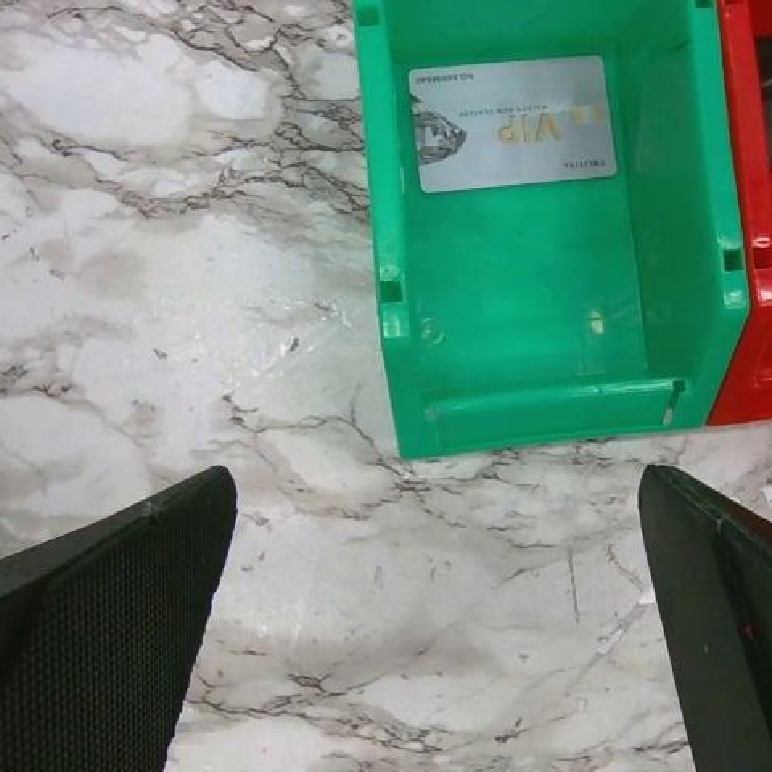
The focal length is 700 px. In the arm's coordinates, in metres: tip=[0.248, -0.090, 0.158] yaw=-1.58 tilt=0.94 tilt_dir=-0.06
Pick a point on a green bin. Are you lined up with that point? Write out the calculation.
Green bin: at (557, 209)
Where the gripper would land if it went straight down: (429, 461)
Offset right in the image ≈ 0.055 m
Offset up in the image ≈ 0.108 m
Image right, in the arm's axes = (cos(yaw), sin(yaw)) = (cos(-1.58), sin(-1.58)) = (-0.009, -1.000)
Image up, in the arm's axes = (-sin(yaw), cos(yaw)) = (1.000, -0.009)
Move = offset right × image right + offset up × image up = 0.055 × (-0.009, -1.000) + 0.108 × (1.000, -0.009) = (0.108, -0.056) m
Target = tip + move = (0.248, -0.090) + (0.108, -0.056) = (0.356, -0.146) m
Length of the move = √(0.108² + (-0.056)²) = 0.122 m
Lined up (within 0.02 m)? 0.122 ≥ 0.02, so no
